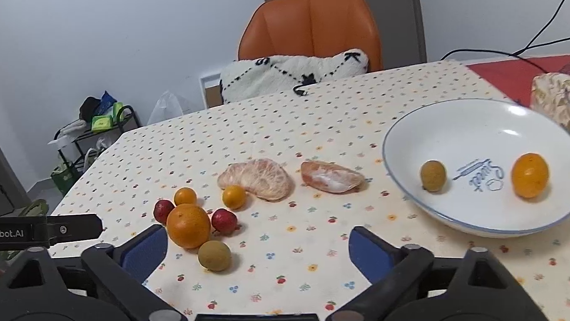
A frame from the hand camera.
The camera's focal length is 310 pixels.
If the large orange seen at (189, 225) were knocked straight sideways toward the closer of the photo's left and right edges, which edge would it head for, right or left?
left
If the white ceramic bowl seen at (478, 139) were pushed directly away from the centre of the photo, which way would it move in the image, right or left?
right
